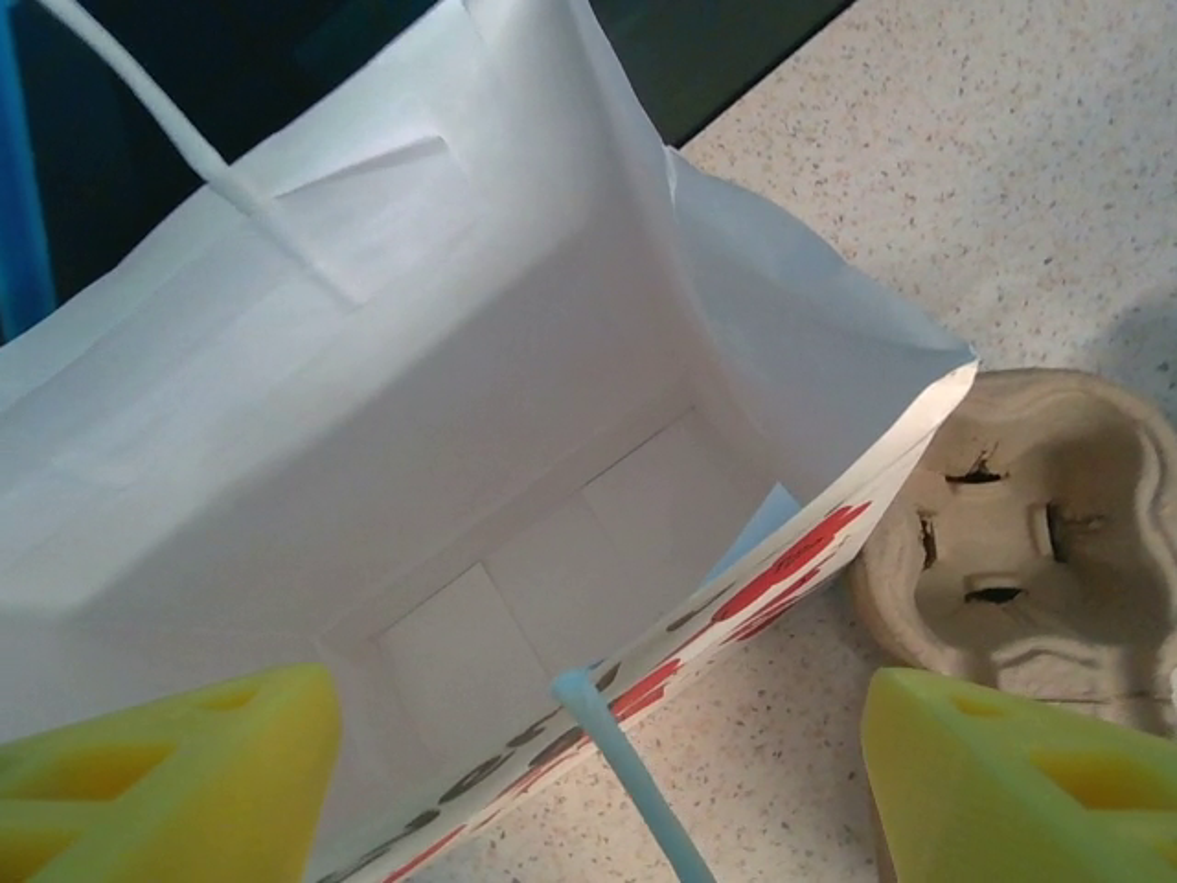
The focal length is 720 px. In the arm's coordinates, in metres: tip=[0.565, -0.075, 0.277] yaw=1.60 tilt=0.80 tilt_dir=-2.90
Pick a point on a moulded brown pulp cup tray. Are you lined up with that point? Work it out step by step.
Moulded brown pulp cup tray: at (1016, 571)
Where the gripper would land if it went straight down: (598, 703)
Offset right in the image ≈ 0.114 m
Offset up in the image ≈ 0.040 m
Image right, in the arm's axes = (cos(yaw), sin(yaw)) = (cos(1.60), sin(1.60)) = (-0.029, 1.000)
Image up, in the arm's axes = (-sin(yaw), cos(yaw)) = (-1.000, -0.029)
Move = offset right × image right + offset up × image up = 0.114 × (-0.029, 1.000) + 0.040 × (-1.000, -0.029) = (-0.043, 0.113) m
New position = tip + move = (0.565, -0.075) + (-0.043, 0.113) = (0.522, 0.038) m
Distance to move = √((-0.043)² + 0.113²) = 0.121 m
Lined up (within 0.02 m)? 0.121 ≥ 0.02, so no
